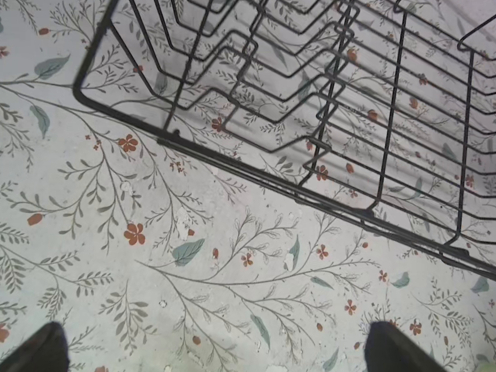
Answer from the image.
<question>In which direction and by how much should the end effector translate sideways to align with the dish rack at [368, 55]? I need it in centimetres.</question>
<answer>19.2 centimetres right</answer>
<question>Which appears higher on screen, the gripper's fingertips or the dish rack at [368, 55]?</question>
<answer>the dish rack at [368, 55]</answer>
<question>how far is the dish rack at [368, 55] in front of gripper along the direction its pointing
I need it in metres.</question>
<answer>roughly 0.356 metres</answer>
